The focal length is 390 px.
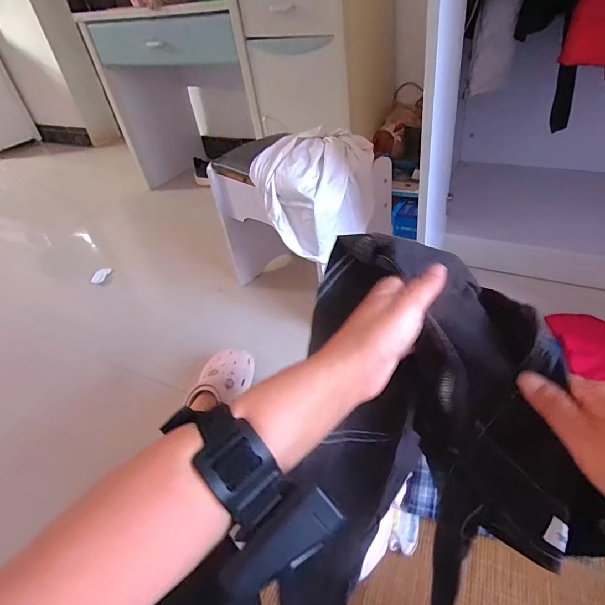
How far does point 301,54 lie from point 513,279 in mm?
1013

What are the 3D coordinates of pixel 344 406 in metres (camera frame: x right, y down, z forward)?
(0.029, 0.068, 0.269)

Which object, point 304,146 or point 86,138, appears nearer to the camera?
point 304,146

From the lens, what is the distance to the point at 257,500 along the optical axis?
0.243 m

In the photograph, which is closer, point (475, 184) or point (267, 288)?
point (267, 288)

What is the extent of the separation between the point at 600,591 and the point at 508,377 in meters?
0.503

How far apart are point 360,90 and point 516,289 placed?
855mm

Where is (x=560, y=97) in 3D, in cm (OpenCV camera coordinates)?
(66.7, -53.1, 92.0)

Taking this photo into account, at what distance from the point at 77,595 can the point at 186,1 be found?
1.489 metres

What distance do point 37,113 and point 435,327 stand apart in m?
2.584

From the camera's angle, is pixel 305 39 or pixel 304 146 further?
pixel 305 39

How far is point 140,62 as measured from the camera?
1.405 m

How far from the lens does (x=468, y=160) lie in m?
1.342

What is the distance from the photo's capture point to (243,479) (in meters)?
0.233

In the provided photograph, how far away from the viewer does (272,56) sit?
1113 mm

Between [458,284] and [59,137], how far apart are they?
2.397 metres

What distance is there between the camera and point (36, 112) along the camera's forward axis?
2.133 meters

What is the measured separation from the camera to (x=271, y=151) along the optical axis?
0.820m

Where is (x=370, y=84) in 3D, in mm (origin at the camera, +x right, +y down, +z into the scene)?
(218, -694, 1182)

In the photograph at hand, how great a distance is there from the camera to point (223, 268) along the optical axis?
1140 mm

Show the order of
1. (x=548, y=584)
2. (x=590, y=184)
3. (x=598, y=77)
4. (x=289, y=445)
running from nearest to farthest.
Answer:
1. (x=289, y=445)
2. (x=548, y=584)
3. (x=598, y=77)
4. (x=590, y=184)

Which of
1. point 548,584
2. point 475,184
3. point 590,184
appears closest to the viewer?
point 548,584

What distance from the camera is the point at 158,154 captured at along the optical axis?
1.680 metres
